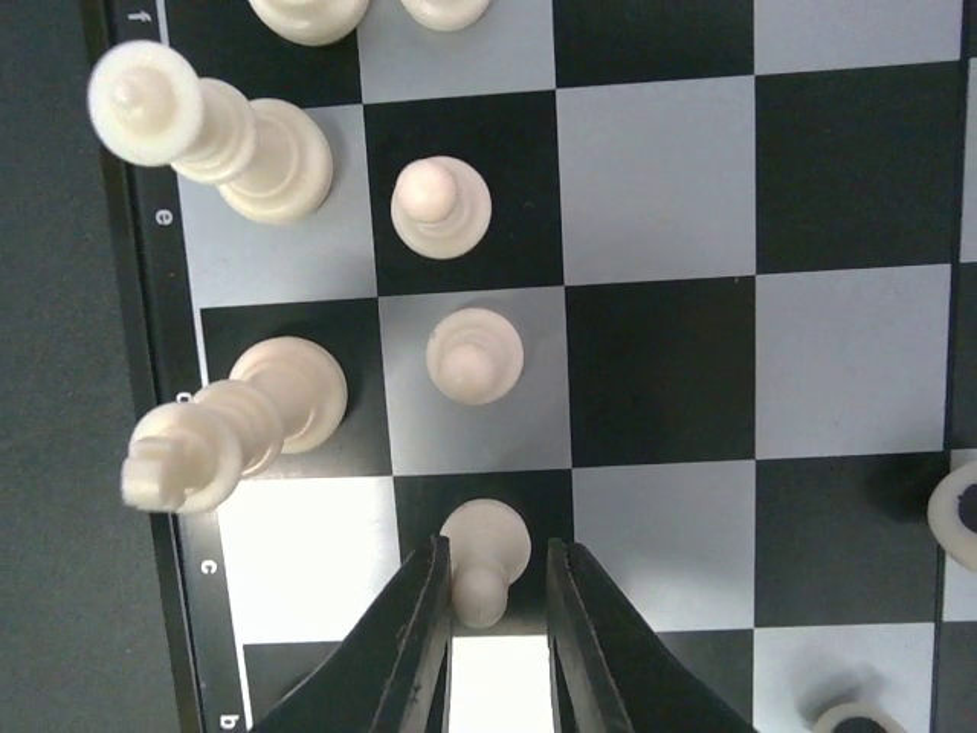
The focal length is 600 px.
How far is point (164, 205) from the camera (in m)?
0.101
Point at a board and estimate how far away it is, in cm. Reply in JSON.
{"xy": [730, 271], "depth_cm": 9.8}
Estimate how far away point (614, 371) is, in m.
0.101
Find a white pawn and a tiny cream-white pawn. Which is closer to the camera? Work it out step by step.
White pawn: pixel (486, 530), depth ~ 10.2 cm
Tiny cream-white pawn: pixel (477, 358), depth ~ 7.9 cm
Depths: 7.9 < 10.2
Closer: tiny cream-white pawn
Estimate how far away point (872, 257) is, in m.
0.097
